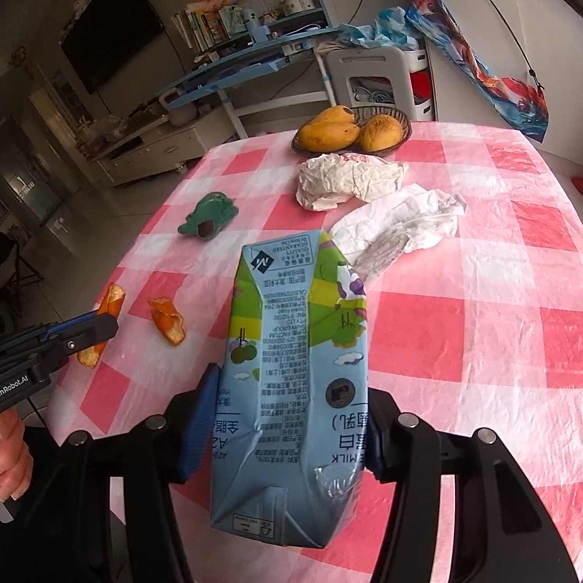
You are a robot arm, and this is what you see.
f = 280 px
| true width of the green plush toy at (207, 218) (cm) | 5 |
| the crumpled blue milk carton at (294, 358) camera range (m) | 0.10 |
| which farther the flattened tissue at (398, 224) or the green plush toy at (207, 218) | green plush toy |
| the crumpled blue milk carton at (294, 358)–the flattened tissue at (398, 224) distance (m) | 0.14 |
